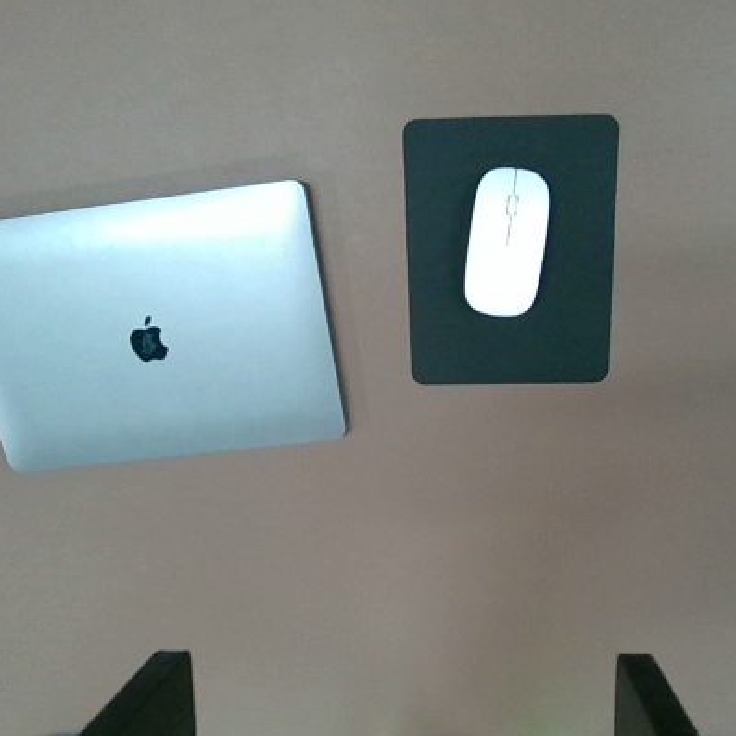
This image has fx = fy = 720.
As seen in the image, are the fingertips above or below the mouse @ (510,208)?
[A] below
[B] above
A
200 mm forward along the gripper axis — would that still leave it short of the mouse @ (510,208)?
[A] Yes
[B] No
A
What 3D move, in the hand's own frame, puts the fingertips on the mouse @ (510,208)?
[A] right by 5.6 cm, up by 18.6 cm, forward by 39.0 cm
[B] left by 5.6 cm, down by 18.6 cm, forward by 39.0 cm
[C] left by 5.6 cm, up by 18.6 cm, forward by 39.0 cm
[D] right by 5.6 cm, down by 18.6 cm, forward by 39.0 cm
A
